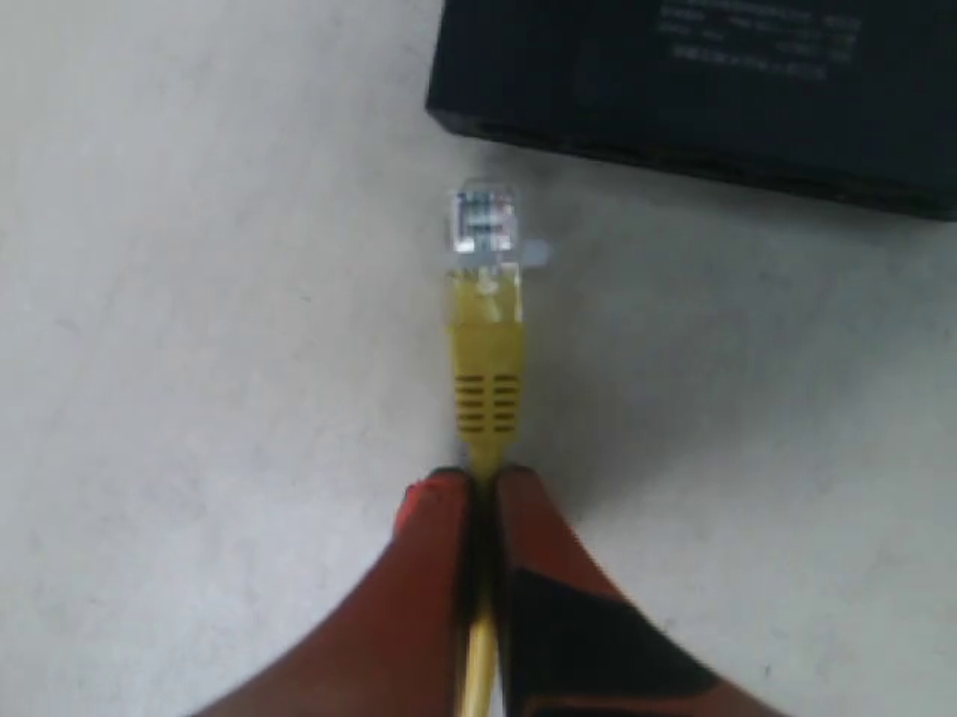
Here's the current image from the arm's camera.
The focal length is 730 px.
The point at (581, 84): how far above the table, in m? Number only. 0.021
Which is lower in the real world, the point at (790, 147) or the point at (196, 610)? point at (196, 610)
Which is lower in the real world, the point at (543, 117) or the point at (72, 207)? point at (72, 207)
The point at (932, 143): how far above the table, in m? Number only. 0.023
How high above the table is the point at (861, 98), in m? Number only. 0.023
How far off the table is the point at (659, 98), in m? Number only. 0.022
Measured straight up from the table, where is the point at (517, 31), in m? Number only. 0.020
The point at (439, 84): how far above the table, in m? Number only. 0.019
